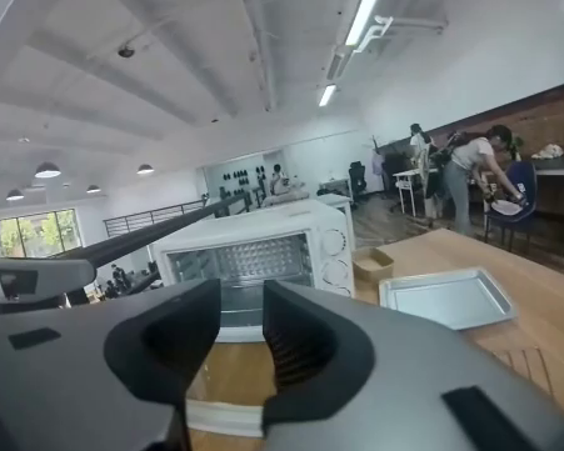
What's the spatial distance between the oven seen at (258, 252) and the spot at (256, 332)? [metres] Round it.
Answer:
0.3 metres.
What's the spatial distance between the spot at (190, 140) and the spot at (379, 98)? [metres] Round it.
Answer:
5.7 metres.
depth of the oven seen at (258, 252)
[metres] Round it.
Answer:
0.6 metres.
camera distance: the spot at (256, 332) less than the spot at (379, 98)? Write 1 for yes and 0 for no.
Answer:
1
Give the depth of the spot at (190, 140) relative to the camera. [metres] Round it.
Answer:
5.2 metres.
I want to know how far the spot at (191, 63) is from the camera. [metres] Round it.
Answer:
2.4 metres.
How far are the spot at (276, 41) and the spot at (191, 63) from each other? [metres] Round it.
Answer:
1.6 metres.
